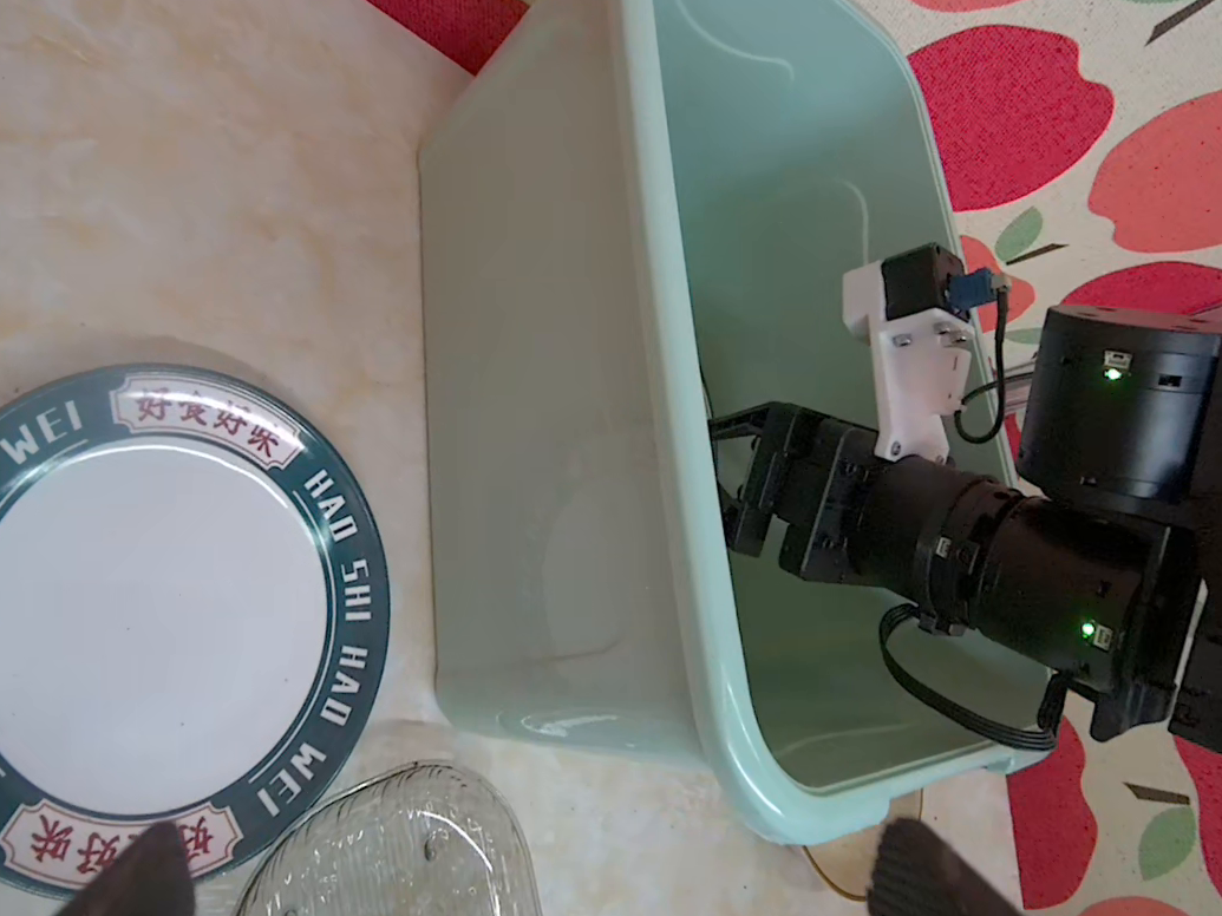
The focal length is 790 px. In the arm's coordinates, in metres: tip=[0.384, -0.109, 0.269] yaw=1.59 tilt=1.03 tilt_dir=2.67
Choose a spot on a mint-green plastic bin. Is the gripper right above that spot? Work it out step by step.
Mint-green plastic bin: pixel (605, 283)
Spot straight below the gripper: (81, 793)
Gap right in the image: about 0.114 m
Gap up in the image: about 0.161 m
Image right, in the arm's axes = (cos(yaw), sin(yaw)) = (cos(1.59), sin(1.59)) = (-0.019, 1.000)
Image up, in the arm's axes = (-sin(yaw), cos(yaw)) = (-1.000, -0.019)
Move = gap right * image right + gap up * image up = 0.114 * (-0.019, 1.000) + 0.161 * (-1.000, -0.019) = (-0.163, 0.111) m
Goal = tip + move = (0.384, -0.109) + (-0.163, 0.111) = (0.221, 0.002) m
Distance to move = sqrt((-0.163)^2 + 0.111^2) = 0.197 m
Lined up (within 0.02 m)? 0.197 >= 0.02, so no
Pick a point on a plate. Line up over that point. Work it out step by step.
Plate: pixel (124, 647)
Spot straight below the gripper: (81, 793)
Gap right in the image: about 0.006 m
Gap up in the image: about 0.047 m
Image right, in the arm's axes = (cos(yaw), sin(yaw)) = (cos(1.59), sin(1.59)) = (-0.019, 1.000)
Image up, in the arm's axes = (-sin(yaw), cos(yaw)) = (-1.000, -0.019)
Move = gap right * image right + gap up * image up = 0.006 * (-0.019, 1.000) + 0.047 * (-1.000, -0.019) = (-0.047, 0.005) m
Goal = tip + move = (0.384, -0.109) + (-0.047, 0.005) = (0.337, -0.104) m
Distance to move = sqrt((-0.047)^2 + 0.005^2) = 0.047 m
Lined up before the move (within 0.02 m)? 0.047 >= 0.02, so no
